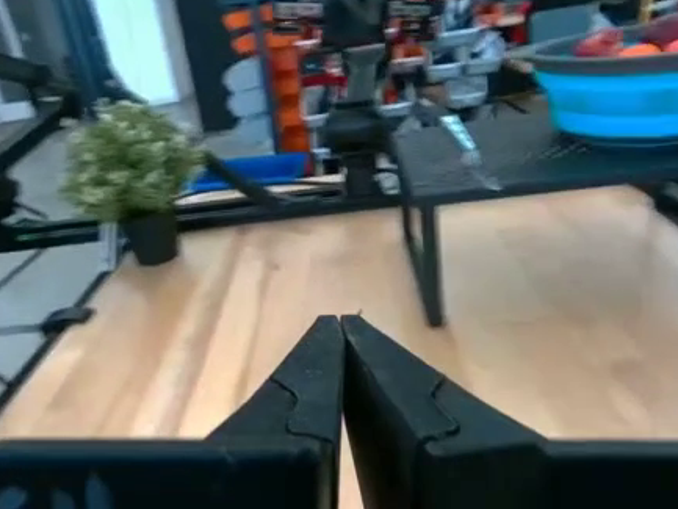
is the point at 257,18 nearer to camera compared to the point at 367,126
No
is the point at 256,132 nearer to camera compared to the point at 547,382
No
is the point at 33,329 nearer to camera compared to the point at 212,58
Yes
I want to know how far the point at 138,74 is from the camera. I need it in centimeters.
The camera is 478 centimetres from the point at 138,74.
